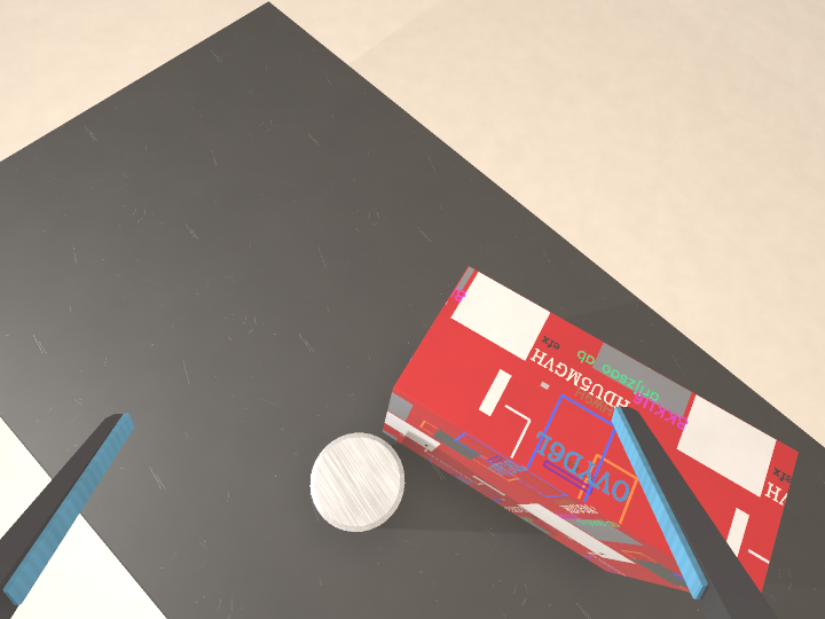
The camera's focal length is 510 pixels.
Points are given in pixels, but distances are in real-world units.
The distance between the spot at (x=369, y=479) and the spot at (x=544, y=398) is 15.4 cm.
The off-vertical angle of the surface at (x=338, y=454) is 90 deg.
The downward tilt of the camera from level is 68 deg.
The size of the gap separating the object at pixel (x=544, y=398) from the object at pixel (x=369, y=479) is 1.9 cm.
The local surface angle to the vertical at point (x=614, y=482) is 90 deg.
